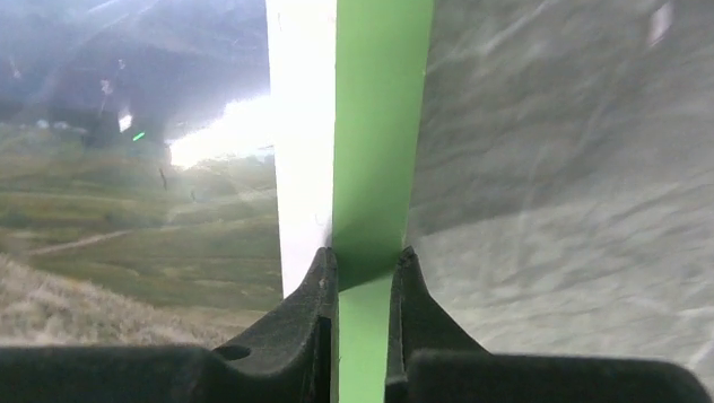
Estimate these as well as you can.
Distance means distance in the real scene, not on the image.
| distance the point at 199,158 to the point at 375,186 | 6.0 cm. |
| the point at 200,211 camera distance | 16.3 cm. |
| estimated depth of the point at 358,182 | 12.2 cm. |
